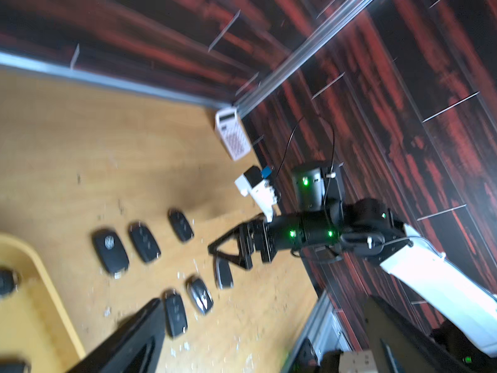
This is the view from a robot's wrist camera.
Is the gripper located left or right of the car key at x=179, y=222 in the camera view? Return JSON. -> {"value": "right"}
would sliding the gripper to the right take it further from the black key at x=142, y=237? Return JSON. -> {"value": true}
